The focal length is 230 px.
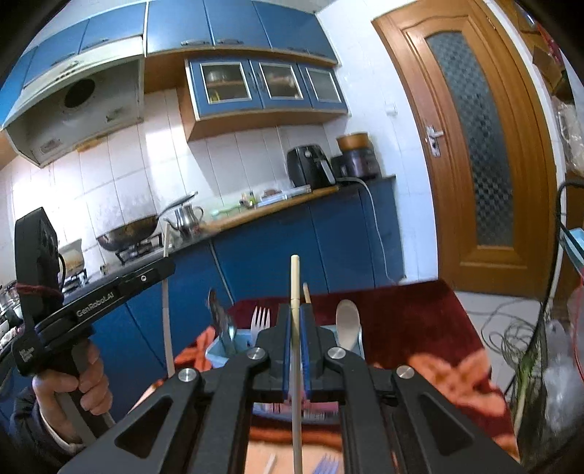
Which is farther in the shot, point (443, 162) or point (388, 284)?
point (388, 284)

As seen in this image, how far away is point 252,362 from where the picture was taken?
75 mm

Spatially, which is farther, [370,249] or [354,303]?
[370,249]

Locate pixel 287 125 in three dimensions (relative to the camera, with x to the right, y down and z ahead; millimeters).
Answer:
(-41, -924, 1431)

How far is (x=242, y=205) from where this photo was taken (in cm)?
112.7

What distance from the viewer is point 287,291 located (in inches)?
38.37

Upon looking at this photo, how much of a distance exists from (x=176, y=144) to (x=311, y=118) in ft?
3.047

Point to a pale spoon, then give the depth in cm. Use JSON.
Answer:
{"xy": [349, 325], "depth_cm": 22.8}

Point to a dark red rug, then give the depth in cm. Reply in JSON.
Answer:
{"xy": [402, 314], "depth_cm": 37.7}

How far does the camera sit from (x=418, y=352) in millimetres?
278

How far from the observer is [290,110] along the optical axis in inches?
44.13

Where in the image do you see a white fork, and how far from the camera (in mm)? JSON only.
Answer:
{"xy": [260, 319], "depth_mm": 280}

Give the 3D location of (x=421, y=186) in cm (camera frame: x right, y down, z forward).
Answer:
(83.0, -43.1, 122.3)

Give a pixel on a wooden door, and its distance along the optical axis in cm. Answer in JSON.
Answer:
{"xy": [471, 146], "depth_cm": 80.4}

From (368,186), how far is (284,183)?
0.568m

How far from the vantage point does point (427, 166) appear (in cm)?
109.1

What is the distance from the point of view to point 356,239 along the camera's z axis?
1.204 m

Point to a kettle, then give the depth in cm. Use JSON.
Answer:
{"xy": [188, 215], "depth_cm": 107.7}

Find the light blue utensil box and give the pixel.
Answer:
[219, 352]

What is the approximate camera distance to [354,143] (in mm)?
1275

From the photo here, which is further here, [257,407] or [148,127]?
[148,127]

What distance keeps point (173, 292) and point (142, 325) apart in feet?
0.586

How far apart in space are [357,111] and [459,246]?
1153 millimetres
